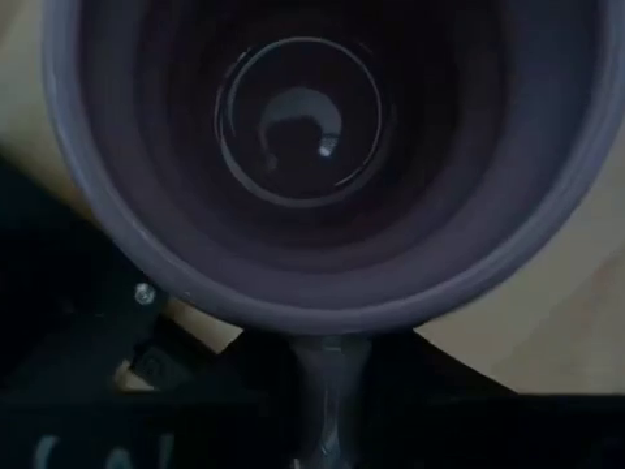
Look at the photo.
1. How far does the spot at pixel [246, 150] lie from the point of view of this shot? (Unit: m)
0.134 metres
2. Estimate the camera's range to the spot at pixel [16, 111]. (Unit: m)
0.178 metres
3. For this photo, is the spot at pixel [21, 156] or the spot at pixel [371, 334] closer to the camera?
the spot at pixel [371, 334]
